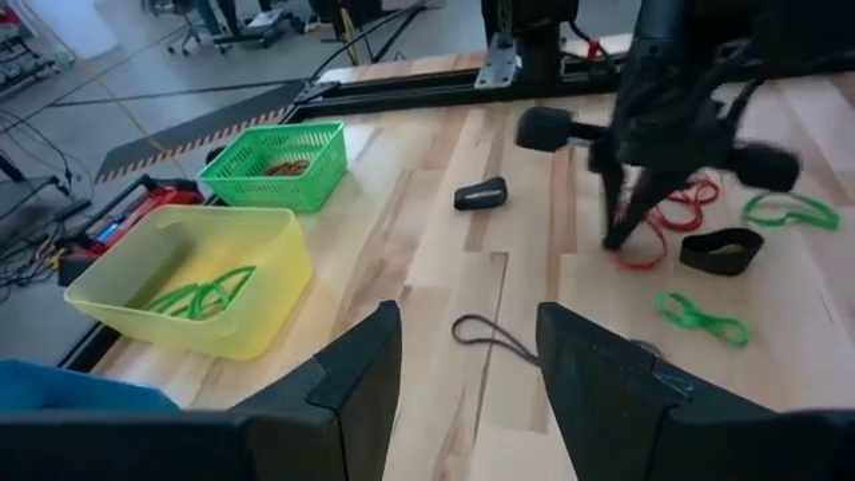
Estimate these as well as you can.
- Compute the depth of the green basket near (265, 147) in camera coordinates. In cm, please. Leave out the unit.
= 57.0
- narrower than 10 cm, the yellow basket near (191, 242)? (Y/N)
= N
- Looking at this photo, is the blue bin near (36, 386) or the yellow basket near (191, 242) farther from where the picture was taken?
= yellow basket
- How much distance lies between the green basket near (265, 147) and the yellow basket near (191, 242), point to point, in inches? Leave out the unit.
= 6.6
